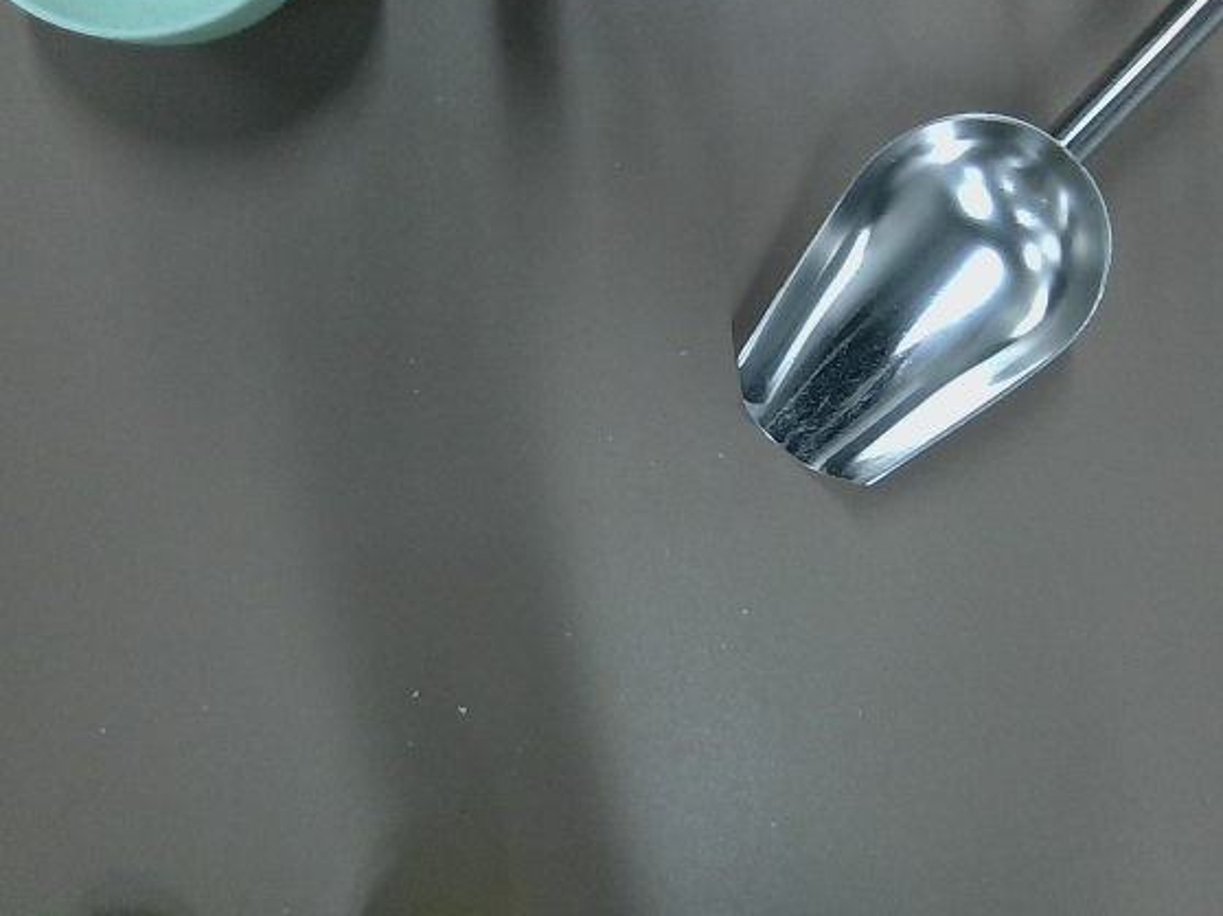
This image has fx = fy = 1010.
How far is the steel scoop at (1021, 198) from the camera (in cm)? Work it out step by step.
Physical size ≈ 8.3 cm
Edge pixels: (961, 114), (1097, 303)
Size in the image = √((1097 - 961)² + (303 - 114)²) = 233 px
Distance = focal length × physical size / size in the image = 1010 × 8.3 / 233 = 36.0 cm
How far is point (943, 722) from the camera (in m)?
0.40
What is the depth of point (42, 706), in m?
0.40
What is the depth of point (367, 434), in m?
0.39
